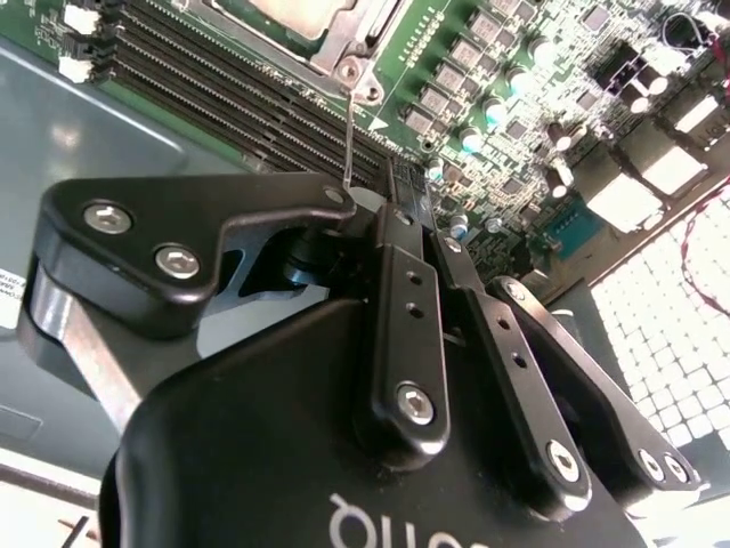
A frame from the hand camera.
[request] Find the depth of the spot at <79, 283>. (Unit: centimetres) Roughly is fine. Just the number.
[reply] 7
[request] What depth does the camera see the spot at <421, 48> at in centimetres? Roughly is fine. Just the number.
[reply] 17
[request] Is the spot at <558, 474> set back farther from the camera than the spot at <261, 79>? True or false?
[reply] False.
